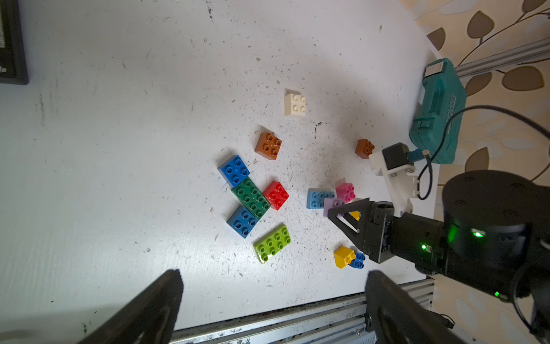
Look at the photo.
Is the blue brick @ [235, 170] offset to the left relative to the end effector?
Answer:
Yes.
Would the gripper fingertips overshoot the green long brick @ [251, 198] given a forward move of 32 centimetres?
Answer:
Yes.
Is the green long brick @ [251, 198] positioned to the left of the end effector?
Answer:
Yes.
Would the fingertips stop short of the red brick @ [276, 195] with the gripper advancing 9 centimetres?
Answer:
Yes.
